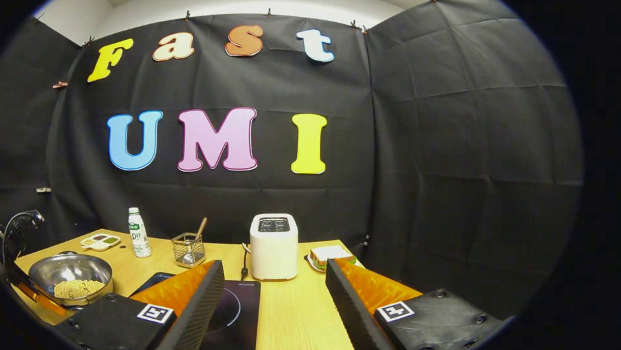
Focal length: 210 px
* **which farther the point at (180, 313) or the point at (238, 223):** The point at (238, 223)
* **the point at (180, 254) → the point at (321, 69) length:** 45.6 inches
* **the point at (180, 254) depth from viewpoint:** 20.3 inches
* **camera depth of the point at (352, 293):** 3.8 inches
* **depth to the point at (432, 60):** 29.4 inches
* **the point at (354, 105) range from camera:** 41.8 inches
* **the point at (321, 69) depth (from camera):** 39.8 inches
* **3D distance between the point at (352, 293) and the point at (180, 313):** 3.5 inches
